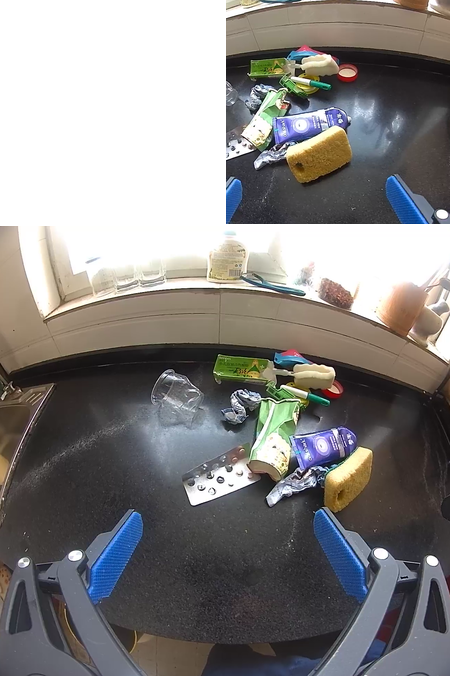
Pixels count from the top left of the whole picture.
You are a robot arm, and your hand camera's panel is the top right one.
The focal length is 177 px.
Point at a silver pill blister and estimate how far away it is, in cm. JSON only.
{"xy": [231, 146], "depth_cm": 36.4}
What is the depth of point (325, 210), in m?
0.276
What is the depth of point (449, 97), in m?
0.355
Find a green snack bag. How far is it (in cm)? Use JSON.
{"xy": [267, 113], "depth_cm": 33.4}
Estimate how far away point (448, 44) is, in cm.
32.4
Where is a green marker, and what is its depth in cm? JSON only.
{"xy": [312, 82], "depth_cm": 38.5}
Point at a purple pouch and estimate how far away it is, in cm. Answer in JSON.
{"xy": [311, 124], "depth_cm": 32.7}
